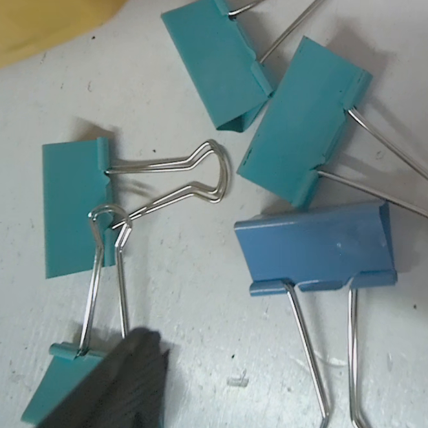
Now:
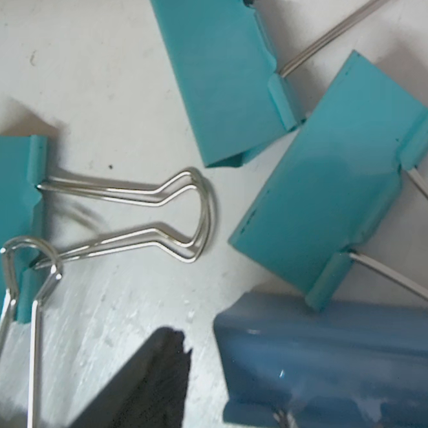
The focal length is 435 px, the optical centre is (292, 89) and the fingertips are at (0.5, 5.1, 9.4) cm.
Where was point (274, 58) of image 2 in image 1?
[254, 52]
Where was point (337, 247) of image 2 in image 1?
[308, 167]
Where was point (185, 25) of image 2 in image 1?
[192, 41]
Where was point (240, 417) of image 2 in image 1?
[261, 290]
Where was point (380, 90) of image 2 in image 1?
[324, 60]
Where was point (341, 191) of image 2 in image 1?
[307, 130]
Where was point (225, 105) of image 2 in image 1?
[225, 90]
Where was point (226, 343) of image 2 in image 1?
[244, 243]
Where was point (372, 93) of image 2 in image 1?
[319, 62]
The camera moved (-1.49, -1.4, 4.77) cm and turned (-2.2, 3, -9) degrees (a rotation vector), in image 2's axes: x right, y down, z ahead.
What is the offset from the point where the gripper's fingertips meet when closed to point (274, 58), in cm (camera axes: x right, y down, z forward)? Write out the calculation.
Match in image 1: (254, 52)
Lens distortion: small
Corrected for the turn = (254, 52) rotated by (2.2, -3, 9) degrees = (238, 28)
Parallax in x = 238 - 274 = -36 px
Pixels from centre = 238 - 292 = -54 px
Depth = (focal length * move right - pixels from centre * move ahead) / parallax = (435 * (-1.49) - (-54) * 4.77) / (-36) = (-648.15 - (-257.58)) / (-36) = -390.57 / (-36) = 10.8 cm
Right of the camera = (x - centre x) * depth / focal length = (274 - 292) * 10.8 / 435 = -0.4 cm
Down from the camera = (y - centre y) * depth / focal length = (58 - 89) * 10.8 / 435 = -0.8 cm
From the fingertips = (right, down, depth) - fingertips = (-0.4, -0.8, 10.8) - (0.5, 5.1, 9.4) = (-0.9, -5.9, 1.4) cm
Between the fingers? no
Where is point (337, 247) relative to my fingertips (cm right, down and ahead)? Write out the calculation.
Match in image 1: (308, 167)
Lens distortion: small
Corrected for the turn = (308, 167) rotated by (2.2, -3, 9) degrees = (274, 150)
Parallax in y = 150 - 247 = -97 px
Pixels from centre = 150 - 89 = 61 px
Depth = (focal length * move down - pixels from centre * move ahead) / parallax = (435 * (-1.4) - 61 * 4.77) / (-97) = (-609 - 290.97) / (-97) = -899.97 / (-97) = 9.3 cm
Right of the camera: about 0.9 cm
Down from the camera: about 3.2 cm
From the fingertips = (right, down, depth) - fingertips = (0.9, 3.2, 9.3) - (0.5, 5.1, 9.4) = (0.4, -1.9, -0.1) cm
Between the fingers? no
